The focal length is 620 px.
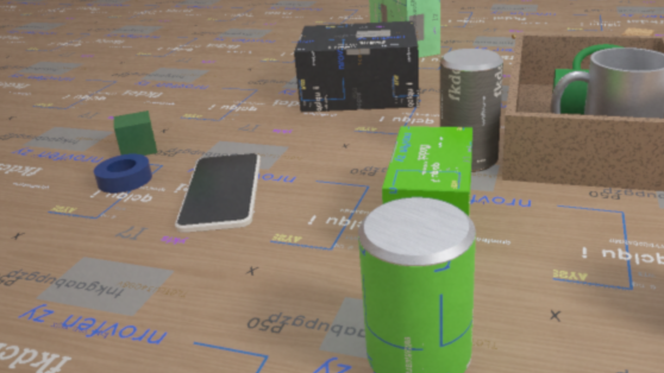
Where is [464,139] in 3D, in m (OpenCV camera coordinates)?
(0.125, -0.044, 0.572)

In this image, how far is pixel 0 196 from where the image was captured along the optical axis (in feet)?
2.327

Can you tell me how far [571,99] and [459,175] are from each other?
269 millimetres

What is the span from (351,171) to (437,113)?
0.627ft

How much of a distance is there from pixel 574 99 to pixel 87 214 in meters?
0.548

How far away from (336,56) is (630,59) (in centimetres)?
36.0

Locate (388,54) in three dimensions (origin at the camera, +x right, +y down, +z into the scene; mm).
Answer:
(75, -175, 808)

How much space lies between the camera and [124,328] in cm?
49.7

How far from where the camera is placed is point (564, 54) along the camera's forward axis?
0.844 metres

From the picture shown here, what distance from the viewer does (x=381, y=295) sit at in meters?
0.382

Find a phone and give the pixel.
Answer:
[220,194]

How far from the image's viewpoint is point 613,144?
59.4 centimetres

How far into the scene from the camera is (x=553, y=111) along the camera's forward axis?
658mm

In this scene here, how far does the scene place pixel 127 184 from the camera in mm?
691

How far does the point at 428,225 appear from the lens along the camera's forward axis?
387 millimetres
